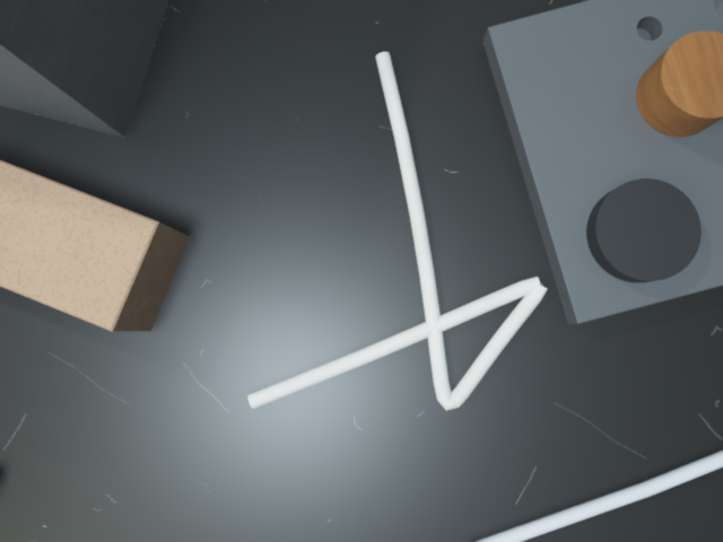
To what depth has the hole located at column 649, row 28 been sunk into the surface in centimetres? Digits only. 1.1
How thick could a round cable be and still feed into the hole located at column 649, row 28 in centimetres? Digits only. 1.1
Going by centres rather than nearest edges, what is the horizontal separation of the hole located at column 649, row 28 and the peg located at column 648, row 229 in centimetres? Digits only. 9.3
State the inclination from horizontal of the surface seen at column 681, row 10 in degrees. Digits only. 0
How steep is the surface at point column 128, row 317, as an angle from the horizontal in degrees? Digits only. 90
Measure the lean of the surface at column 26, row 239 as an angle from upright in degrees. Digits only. 90
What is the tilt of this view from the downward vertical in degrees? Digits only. 6
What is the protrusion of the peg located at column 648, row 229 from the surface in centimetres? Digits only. 1.1
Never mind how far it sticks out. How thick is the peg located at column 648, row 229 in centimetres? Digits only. 4.3
